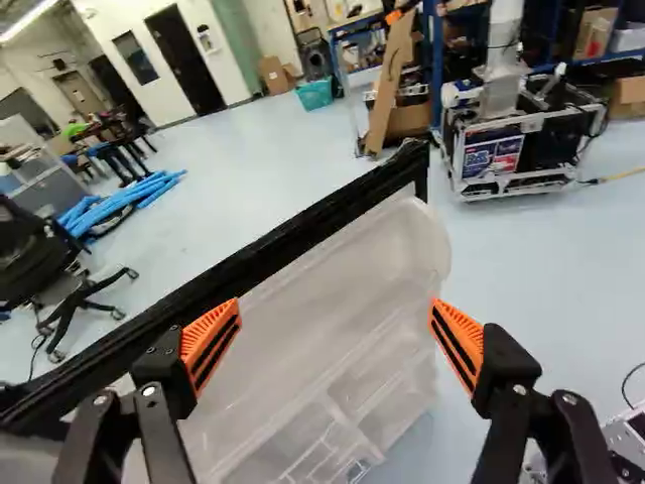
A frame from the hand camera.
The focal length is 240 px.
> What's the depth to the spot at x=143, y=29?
About 473.8 centimeters
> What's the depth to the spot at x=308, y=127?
About 314.6 centimeters
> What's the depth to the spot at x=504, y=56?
About 101.8 centimeters
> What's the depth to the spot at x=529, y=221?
About 117.2 centimeters
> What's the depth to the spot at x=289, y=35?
About 501.7 centimeters
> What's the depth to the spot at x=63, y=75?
About 511.0 centimeters
